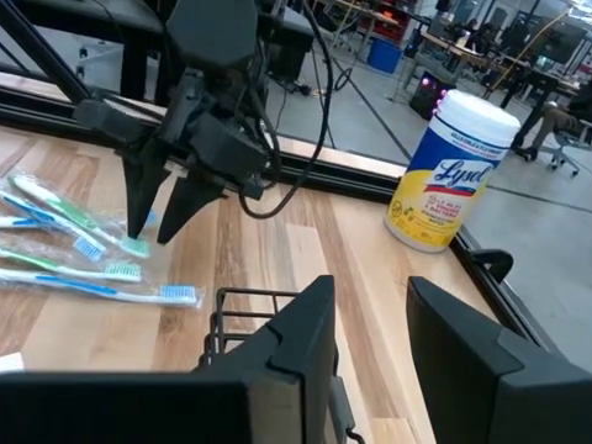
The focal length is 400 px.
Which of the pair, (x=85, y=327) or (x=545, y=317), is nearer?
(x=85, y=327)

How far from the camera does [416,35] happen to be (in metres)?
5.125

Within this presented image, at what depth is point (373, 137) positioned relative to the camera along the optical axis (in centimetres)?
384.6

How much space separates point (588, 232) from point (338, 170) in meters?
3.906

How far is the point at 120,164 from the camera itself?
1.748ft

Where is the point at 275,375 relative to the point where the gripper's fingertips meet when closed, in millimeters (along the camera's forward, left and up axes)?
(-49, 24, -3)

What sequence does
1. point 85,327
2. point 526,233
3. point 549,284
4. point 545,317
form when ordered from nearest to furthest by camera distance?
point 85,327
point 545,317
point 549,284
point 526,233

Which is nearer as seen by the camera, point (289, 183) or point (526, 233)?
point (289, 183)

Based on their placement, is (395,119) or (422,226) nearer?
(422,226)

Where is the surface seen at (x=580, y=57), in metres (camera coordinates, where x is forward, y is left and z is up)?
(4.580, -3.495, 2.030)

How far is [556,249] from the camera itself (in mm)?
2990

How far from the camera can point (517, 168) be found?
4.537 m

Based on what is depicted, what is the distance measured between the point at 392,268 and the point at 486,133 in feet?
0.680

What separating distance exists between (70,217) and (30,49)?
213 millimetres

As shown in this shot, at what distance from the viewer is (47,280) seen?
352mm

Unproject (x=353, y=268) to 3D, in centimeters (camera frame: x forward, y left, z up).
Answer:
(49.7, -7.3, -5.8)

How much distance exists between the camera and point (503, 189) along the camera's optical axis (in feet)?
12.425

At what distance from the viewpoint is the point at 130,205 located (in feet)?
1.246

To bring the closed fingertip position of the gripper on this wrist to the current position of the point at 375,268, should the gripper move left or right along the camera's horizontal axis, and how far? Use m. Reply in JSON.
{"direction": "right", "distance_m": 0.083}

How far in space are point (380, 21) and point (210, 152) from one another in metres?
5.646

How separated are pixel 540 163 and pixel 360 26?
3000 millimetres

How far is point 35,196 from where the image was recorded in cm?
43.6

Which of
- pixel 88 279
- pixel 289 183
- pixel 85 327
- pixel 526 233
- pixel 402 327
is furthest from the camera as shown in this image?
pixel 526 233

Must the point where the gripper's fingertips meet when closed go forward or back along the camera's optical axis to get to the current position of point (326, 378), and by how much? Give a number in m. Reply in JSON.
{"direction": "back", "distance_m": 0.019}

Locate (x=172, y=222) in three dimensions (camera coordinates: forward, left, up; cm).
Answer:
(40.0, 11.9, -0.1)

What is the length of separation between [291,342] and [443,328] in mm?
30

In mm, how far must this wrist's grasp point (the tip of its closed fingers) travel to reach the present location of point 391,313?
361
